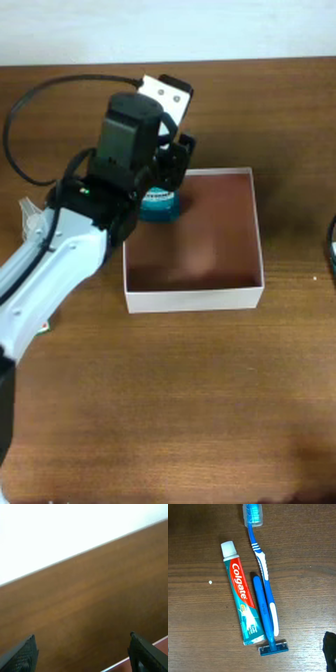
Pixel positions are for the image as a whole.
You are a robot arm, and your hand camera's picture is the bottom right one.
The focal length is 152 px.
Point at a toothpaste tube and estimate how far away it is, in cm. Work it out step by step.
Pixel: (241, 597)
Edge pixels: (229, 541), (255, 643)
Size in pixels = sqrt((255 - 229)**2 + (643 - 541)**2) = 105 px
Physical size ~ 14.3 cm
Depth = focal length * physical size / size in pixels = 152 * 14.3 / 105 = 20.7 cm
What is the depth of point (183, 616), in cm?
23.0
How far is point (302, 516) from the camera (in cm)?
19.8
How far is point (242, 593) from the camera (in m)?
0.20
